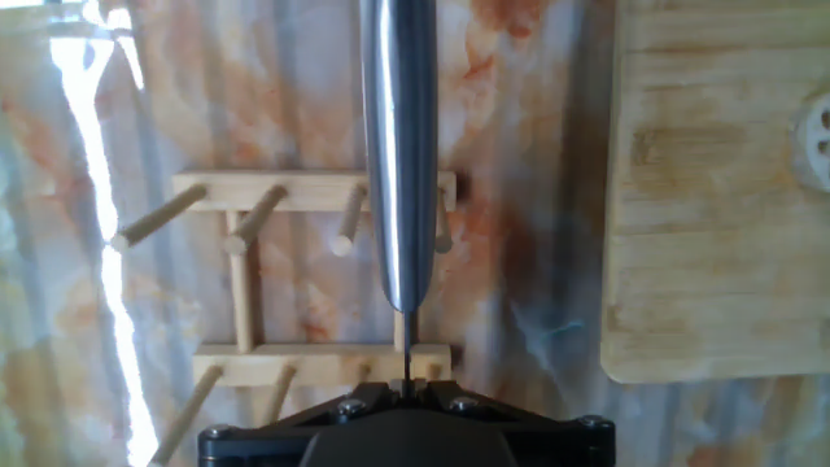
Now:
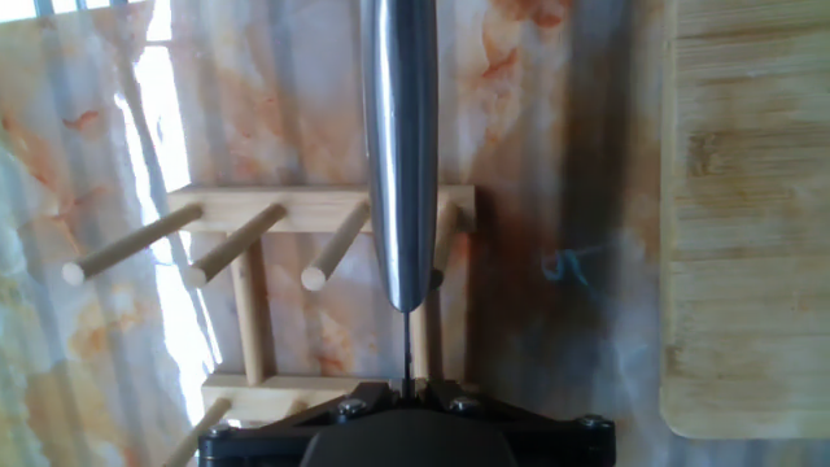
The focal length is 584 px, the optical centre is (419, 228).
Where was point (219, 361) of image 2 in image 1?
[209, 331]
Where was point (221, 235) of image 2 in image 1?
[219, 213]
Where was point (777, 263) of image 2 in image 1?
[697, 237]
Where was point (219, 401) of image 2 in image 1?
[211, 369]
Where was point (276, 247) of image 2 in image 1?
[270, 225]
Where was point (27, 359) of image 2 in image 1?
[11, 337]
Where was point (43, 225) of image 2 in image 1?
[38, 204]
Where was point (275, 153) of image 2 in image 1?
[274, 139]
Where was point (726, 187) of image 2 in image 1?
[660, 175]
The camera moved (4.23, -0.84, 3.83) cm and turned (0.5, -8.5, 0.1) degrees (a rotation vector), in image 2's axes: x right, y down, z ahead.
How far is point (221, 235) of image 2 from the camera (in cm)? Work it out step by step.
In image 1: (219, 213)
Lens distortion: small
Without the rotation = (219, 213) rotated by (-0.5, 8.5, -0.1) degrees = (312, 219)
Shift in x = 312 - 221 = 91 px
Pixels from centre = 312 - 419 = -107 px
Depth = (focal length * move right - pixels from centre * move ahead) / shift = (584 * 4.23 - (-107) * 3.83) / 91 = (2470.32 - (-409.81)) / 91 = 2880.13 / 91 = 31.6 cm
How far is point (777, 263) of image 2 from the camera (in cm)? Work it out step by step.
In image 1: (697, 237)
Lens distortion: small
Without the rotation = (697, 237) rotated by (-0.5, 8.5, -0.1) degrees = (812, 243)
Shift in x = 812 - 777 = 35 px
Pixels from centre = 812 - 419 = 393 px
Depth = (focal length * move right - pixels from centre * move ahead) / shift = (584 * 4.23 - 393 * 3.83) / 35 = (2470.32 - 1505.19) / 35 = 965.13 / 35 = 27.6 cm
